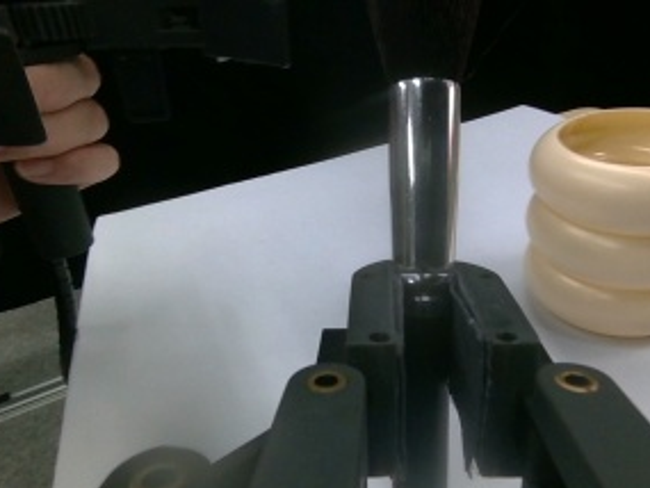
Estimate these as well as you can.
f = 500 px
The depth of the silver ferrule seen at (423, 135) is 8 cm.
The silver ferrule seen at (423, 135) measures 1 cm across.
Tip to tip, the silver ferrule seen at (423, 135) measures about 3 cm.
